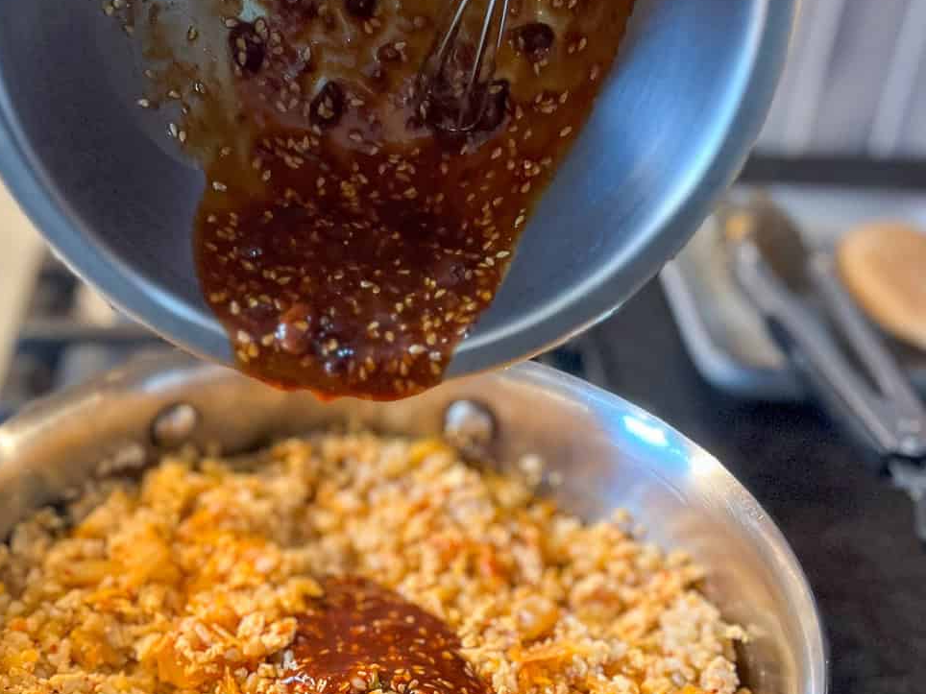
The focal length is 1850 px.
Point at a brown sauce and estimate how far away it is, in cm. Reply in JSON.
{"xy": [378, 654], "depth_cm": 53.0}
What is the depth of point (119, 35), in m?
0.479
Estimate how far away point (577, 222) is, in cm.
48.2
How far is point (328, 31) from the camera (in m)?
0.484
